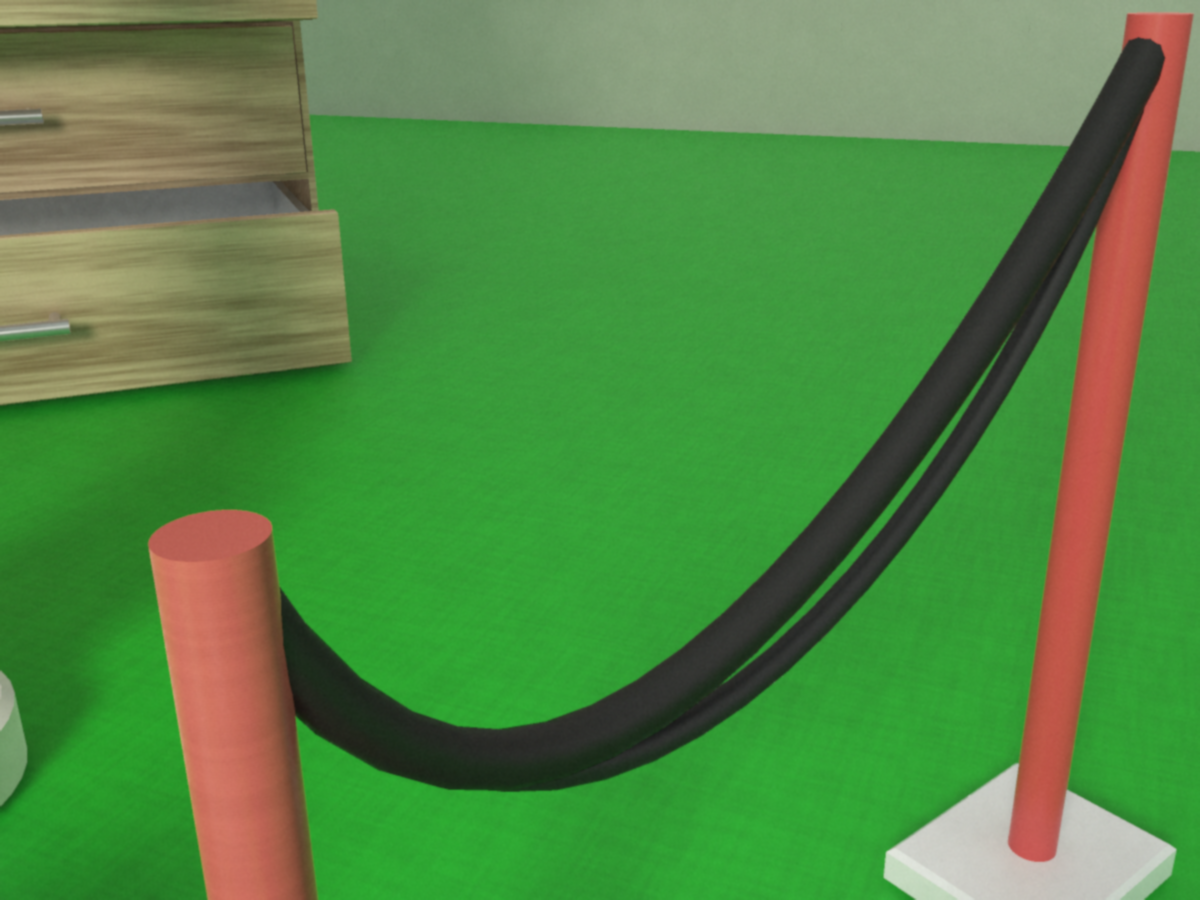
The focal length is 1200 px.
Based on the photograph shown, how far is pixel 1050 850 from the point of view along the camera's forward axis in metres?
0.40

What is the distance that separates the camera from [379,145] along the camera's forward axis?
7.237 feet

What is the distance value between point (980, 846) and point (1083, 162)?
235 millimetres

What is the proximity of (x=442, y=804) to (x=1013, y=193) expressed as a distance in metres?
1.46

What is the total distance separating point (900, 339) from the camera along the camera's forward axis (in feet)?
3.36

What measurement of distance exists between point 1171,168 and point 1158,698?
5.209ft

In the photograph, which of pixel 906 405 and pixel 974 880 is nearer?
pixel 906 405

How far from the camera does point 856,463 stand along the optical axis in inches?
30.28

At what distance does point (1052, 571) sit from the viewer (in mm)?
369

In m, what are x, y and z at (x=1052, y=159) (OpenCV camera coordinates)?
(0.741, -0.476, 1.962)

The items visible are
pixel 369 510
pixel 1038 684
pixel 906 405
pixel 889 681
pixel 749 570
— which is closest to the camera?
pixel 906 405

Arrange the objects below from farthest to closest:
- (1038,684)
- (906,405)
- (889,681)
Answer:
(889,681)
(1038,684)
(906,405)

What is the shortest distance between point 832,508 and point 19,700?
40.7 cm

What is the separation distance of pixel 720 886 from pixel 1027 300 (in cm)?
23.1

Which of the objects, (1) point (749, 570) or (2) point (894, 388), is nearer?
(1) point (749, 570)

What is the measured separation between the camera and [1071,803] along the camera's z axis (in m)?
0.43

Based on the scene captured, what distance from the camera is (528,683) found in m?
0.54

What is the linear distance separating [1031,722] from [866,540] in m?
0.28

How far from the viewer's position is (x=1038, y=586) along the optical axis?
614 mm

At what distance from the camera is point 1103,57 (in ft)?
6.68

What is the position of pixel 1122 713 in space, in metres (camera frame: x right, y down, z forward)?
(0.222, 0.112, 0.509)

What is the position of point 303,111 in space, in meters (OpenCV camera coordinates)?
(-0.254, -0.290, 1.026)
